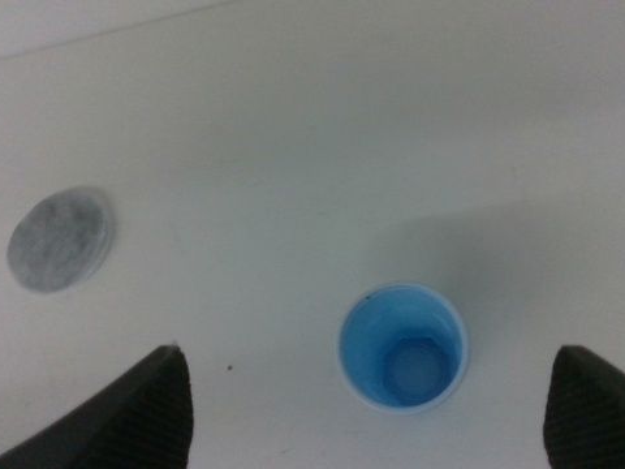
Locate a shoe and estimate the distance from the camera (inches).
Can't see any shoe.
How much distance lies between the surface at 600,319 and the surface at 555,352, point to point in inches?
1.4
Find the cup. Give the pixel, then the depth in inches.
401,345, 14.7 inches
What is the depth value of the surface at 43,163 in inches?
21.5
